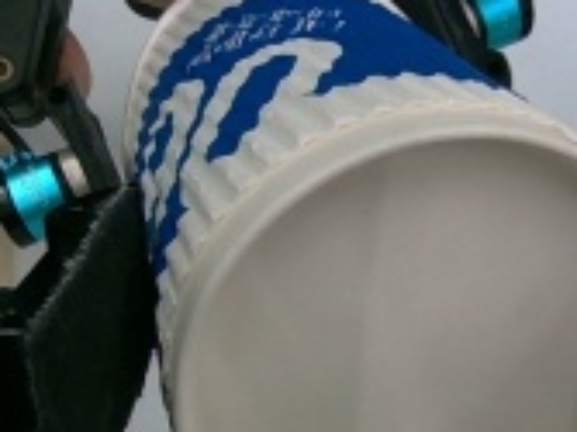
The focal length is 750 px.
**Can you tell how far the spot at [226, 278] is from the camera?**
7.2 cm

**How far does the camera sit from the spot at [457, 19]?**
15.4 cm

**Report the depth value at the spot at [499, 67].**
16.3 cm

